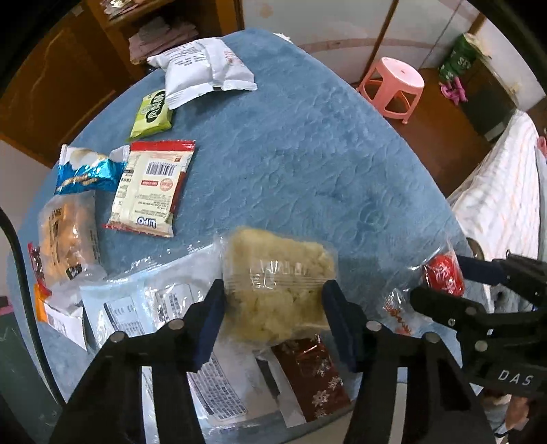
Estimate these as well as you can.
[request] So which is further, pixel (232, 322) or pixel (251, 83)?
[reply] pixel (251, 83)
[request] How far is it from pixel (228, 269) over to pixel (232, 322), in cm? No need to be exact.
[reply] 3
[request] How far is pixel (244, 61) from me, looking through this camera, in cm? No need to be exact.
[reply] 18
[request] Does the gap between the lens and pixel (228, 269) exceed 30 cm?
[reply] no
[request] How far do you reckon pixel (251, 83) is from pixel (157, 122), in cm? No need to be exact.
[reply] 10
